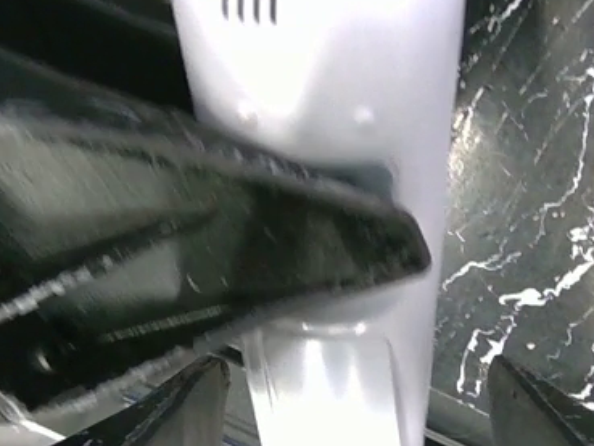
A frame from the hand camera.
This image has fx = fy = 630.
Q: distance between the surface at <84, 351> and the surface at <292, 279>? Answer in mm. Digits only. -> 46
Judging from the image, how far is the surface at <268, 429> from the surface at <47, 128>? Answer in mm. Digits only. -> 91
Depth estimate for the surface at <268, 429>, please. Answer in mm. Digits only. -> 153
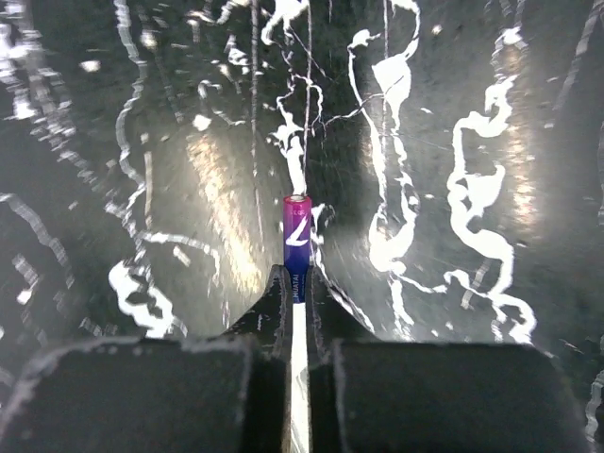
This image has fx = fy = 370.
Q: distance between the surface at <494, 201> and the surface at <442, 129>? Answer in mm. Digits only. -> 41
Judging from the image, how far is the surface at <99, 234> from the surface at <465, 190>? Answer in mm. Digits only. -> 171
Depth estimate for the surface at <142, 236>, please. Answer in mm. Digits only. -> 176
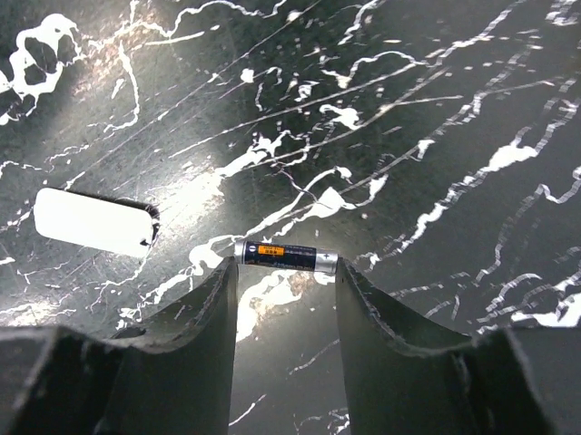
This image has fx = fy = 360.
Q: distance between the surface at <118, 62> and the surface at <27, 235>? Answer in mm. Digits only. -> 105
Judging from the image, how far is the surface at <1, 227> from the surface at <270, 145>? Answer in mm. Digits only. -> 151
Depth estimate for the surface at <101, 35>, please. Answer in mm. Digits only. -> 167
